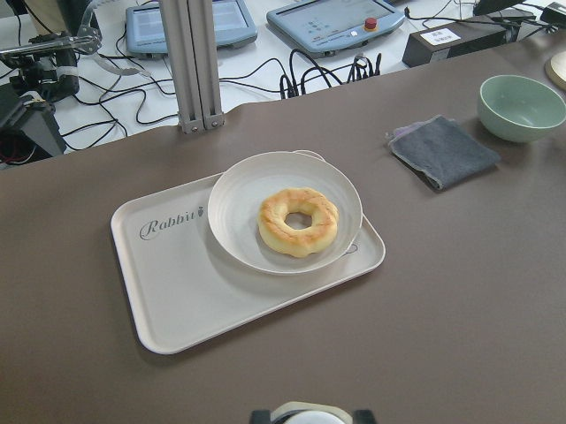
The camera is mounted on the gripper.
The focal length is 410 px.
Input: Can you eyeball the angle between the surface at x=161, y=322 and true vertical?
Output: approximately 89 deg
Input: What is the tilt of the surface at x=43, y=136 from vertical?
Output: approximately 4 deg
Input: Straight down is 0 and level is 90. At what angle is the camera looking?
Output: approximately 37 deg
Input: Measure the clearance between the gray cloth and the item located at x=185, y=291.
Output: approximately 0.12 metres
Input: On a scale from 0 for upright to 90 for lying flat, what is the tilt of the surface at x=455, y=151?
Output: approximately 90 deg
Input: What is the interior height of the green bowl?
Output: approximately 0.04 metres
